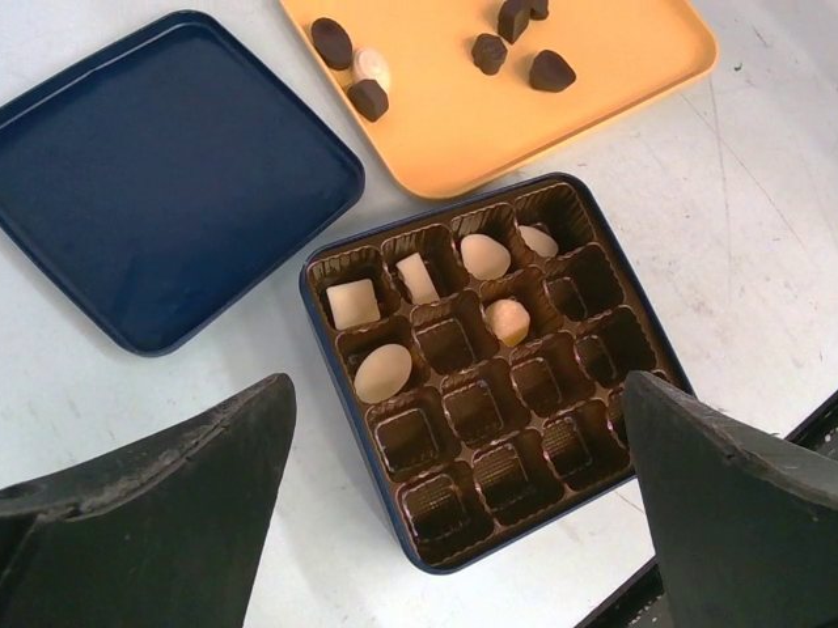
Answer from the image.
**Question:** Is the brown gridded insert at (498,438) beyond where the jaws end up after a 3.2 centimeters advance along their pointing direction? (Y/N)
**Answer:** Y

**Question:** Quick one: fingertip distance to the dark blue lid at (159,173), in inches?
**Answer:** 12.0 inches

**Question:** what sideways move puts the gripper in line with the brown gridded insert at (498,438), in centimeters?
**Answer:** right: 2.1 centimeters

